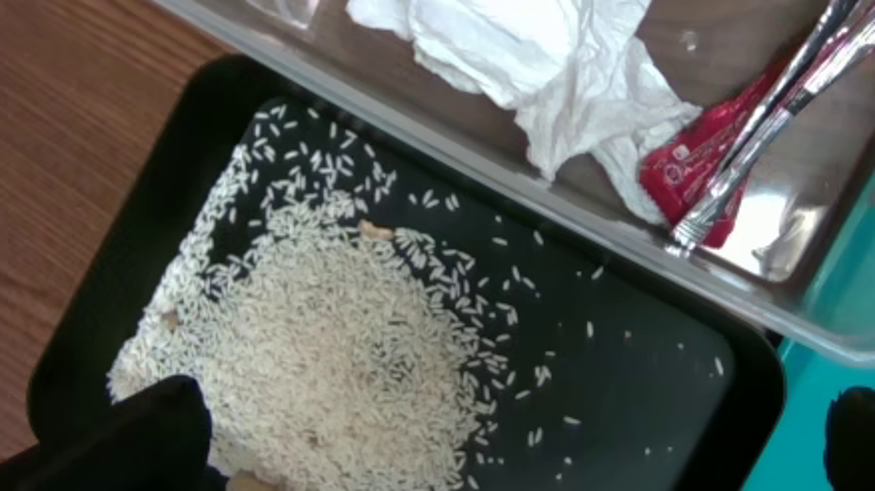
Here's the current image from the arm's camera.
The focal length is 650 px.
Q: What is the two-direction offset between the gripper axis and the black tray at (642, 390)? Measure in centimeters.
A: right 5.2 cm, down 13.0 cm
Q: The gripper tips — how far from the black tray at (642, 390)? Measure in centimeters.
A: 19.9 cm
